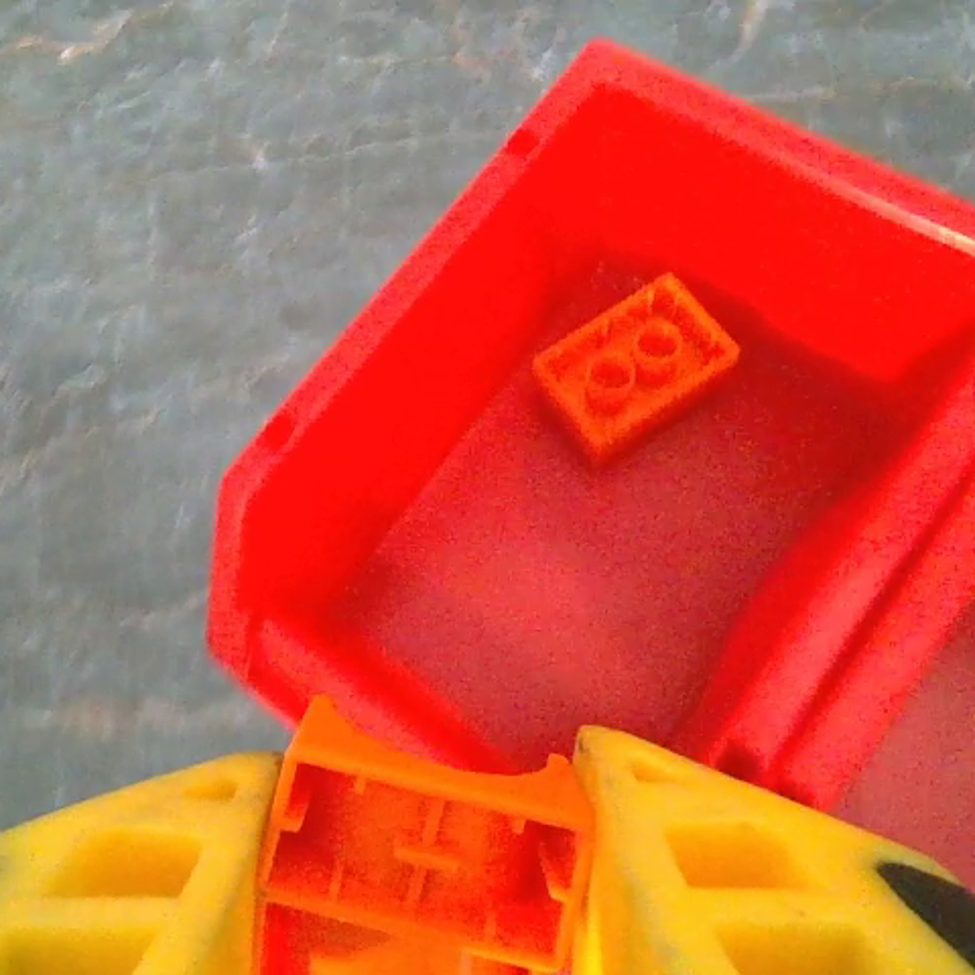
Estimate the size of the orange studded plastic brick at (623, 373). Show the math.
True span: about 5.0 cm
Endpoints: (562, 414), (709, 316)
Span in the image = sqrt((709 - 562)^2 + (414 - 316)^2) = 177 px
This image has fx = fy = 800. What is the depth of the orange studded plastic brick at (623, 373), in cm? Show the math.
Depth = focal length * true span / span in the image = 800 * 5.0 / 177 = 22.6 cm
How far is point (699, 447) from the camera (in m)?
0.23
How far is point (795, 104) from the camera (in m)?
0.27
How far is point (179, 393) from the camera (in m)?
0.28
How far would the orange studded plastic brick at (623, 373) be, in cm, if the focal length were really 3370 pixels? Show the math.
Depth = focal length * true span / span in the image = 3370 * 5.0 / 177 = 95.2 cm
